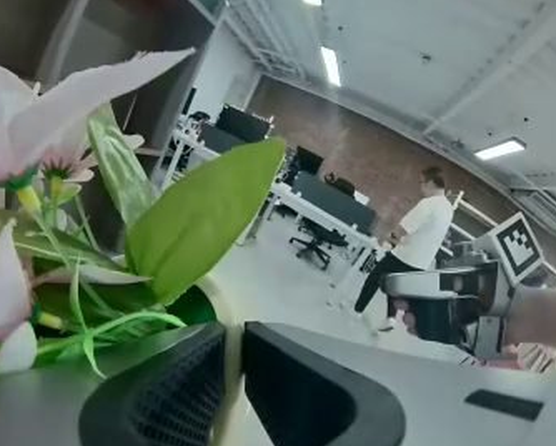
Please tell me the depth of the spot at (318, 237) as seen from the camera. Report lengths in feet. No need to be exact. Answer in a sentence.
The distance between the lens and the spot at (318, 237) is 9 ft.
Estimate the distance from the camera to the spot at (418, 153). Report lengths in feet. No need to be exact. Answer in a sentence.
The camera is separated from the spot at (418, 153) by 11 ft.
The spot at (421, 24) vs the spot at (342, 22), which is nearer the lens? Answer in a sentence.
In this photo, of the spot at (421, 24) and the spot at (342, 22), the one closer to the camera is the spot at (421, 24).
Estimate depth: the spot at (180, 12). Report lengths in feet. No need to be exact. Answer in a sentence.
In camera coordinates, the spot at (180, 12) has a depth of 1 ft.
So how far away from us is the spot at (260, 277) in this picture in feet? No need to be exact. Tell me briefly.
The spot at (260, 277) is at a depth of 7 ft.
Given 3.2 ft, is the spot at (245, 282) nearer the camera than that?
Nope.
Can you estimate how far the spot at (342, 22) is from the spot at (318, 237) in feet? No need to be exact. Answer in a sentence.
The spot at (342, 22) lies at a distance from the spot at (318, 237) of about 7 ft.
